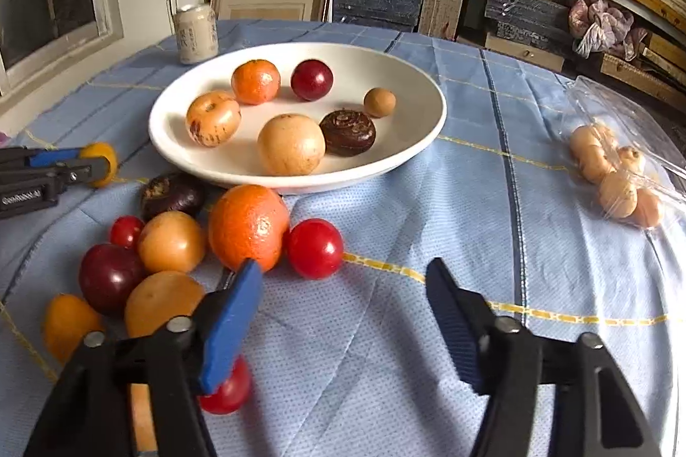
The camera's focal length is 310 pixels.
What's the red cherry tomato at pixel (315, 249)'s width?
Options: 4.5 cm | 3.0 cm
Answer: 3.0 cm
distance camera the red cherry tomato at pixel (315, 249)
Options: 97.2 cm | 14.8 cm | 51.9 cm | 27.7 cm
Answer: 14.8 cm
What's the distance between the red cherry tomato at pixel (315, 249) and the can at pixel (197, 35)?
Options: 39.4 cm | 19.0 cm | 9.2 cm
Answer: 39.4 cm
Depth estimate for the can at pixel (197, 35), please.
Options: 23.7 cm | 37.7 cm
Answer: 37.7 cm
